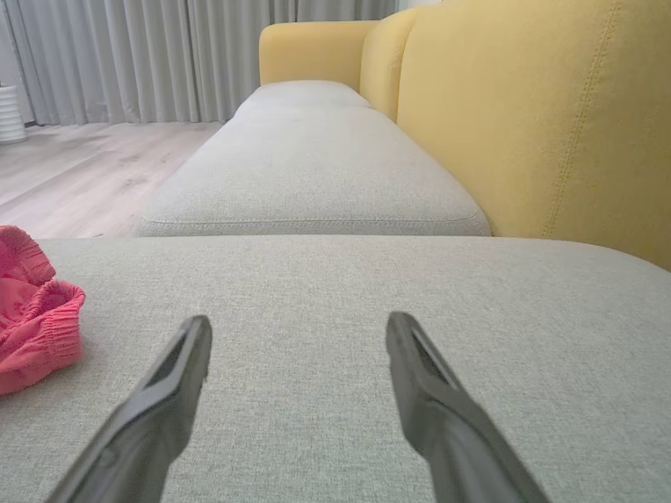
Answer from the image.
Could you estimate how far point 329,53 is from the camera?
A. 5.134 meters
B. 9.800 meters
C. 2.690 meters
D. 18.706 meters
C
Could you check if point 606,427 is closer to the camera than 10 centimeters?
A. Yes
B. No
B
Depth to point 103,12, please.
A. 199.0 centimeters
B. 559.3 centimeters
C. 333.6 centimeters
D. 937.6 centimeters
C
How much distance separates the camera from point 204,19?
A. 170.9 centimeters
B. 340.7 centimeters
B
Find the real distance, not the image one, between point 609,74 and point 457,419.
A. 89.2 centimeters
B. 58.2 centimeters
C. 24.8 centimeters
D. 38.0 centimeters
B
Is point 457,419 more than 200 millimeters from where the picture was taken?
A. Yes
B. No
B
